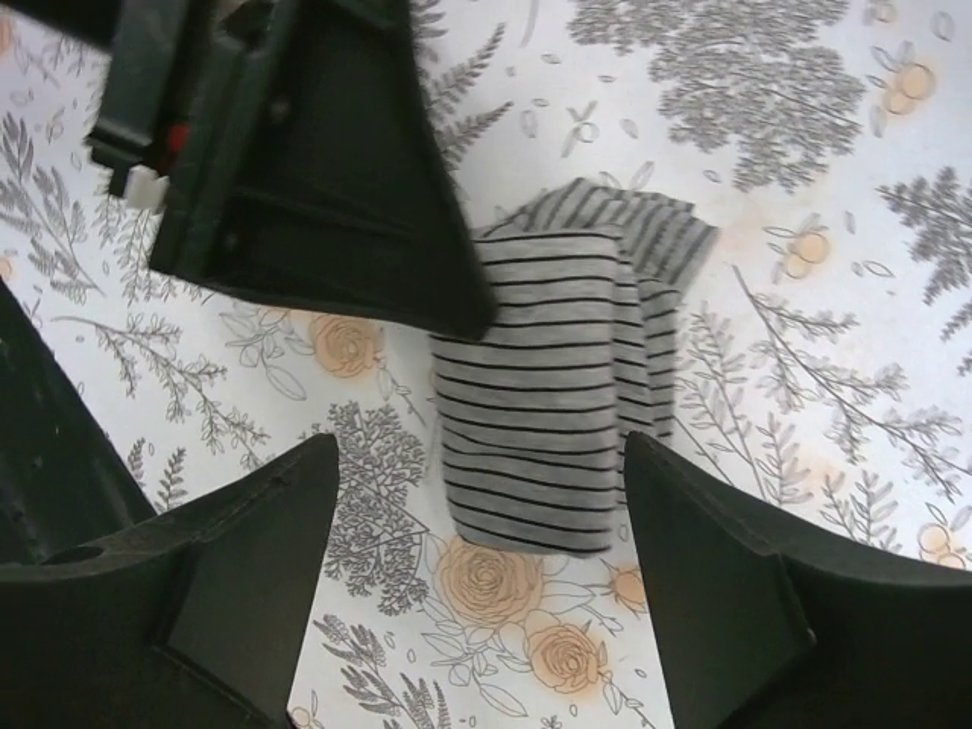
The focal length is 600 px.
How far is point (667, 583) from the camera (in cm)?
11.0
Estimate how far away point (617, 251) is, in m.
0.170
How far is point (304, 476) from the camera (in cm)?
11.7
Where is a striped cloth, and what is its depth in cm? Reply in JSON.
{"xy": [541, 401], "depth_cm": 16.8}
